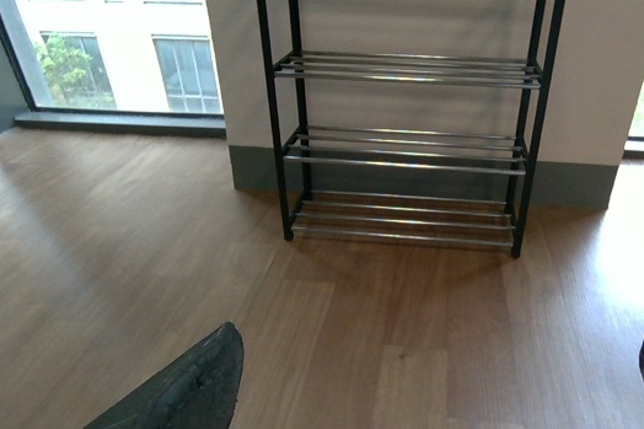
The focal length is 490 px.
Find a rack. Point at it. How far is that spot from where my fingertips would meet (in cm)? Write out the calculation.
Where the fingertips would meet: at (436, 340), depth ~ 10.2 cm
Rack: at (400, 216), depth ~ 115.3 cm
Ahead = object depth - fingertip depth = 115.3 - 10.2 = 105.1 cm
Right of the fingertips ~ 0.8 cm
Down from the fingertips ~ -6.8 cm
Distance = sqrt(ahead**2 + right**2 + down**2) = sqrt(105.1**2 + 0.8**2 + (-6.8)**2) = 105.3 cm
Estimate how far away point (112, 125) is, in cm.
159.0
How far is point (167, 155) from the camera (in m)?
1.423
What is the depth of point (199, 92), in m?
1.762
